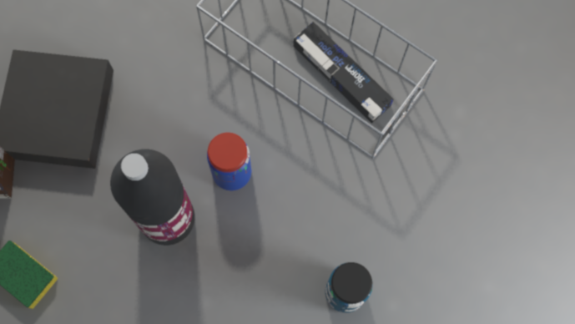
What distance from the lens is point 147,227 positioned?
1.138 m

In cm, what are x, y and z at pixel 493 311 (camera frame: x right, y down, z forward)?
(31.2, 22.7, 125.2)

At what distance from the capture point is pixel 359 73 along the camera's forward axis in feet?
4.319

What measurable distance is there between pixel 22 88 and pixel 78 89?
3.48 inches

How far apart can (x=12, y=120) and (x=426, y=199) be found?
0.665m

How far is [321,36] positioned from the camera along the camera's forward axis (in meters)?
1.333

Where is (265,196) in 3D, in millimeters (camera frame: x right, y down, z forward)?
(-34, 55, 1297)

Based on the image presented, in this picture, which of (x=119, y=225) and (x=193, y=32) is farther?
(x=193, y=32)

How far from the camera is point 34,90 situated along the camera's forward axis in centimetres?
129.0

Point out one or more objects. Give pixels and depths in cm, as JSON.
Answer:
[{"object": "bottle", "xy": [153, 196], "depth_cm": 103.2}, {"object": "sponge", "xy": [20, 275], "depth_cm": 123.2}, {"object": "jar", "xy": [229, 161], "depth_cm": 118.6}]

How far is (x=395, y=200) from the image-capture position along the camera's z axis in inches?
51.07

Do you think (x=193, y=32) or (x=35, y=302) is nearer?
(x=35, y=302)

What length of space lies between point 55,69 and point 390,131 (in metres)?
0.545

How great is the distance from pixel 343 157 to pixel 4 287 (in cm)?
56.0

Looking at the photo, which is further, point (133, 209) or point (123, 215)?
point (123, 215)

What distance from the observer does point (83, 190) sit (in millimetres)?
1296

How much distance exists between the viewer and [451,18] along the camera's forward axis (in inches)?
54.44

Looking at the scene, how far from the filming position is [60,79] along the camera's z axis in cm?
129.6
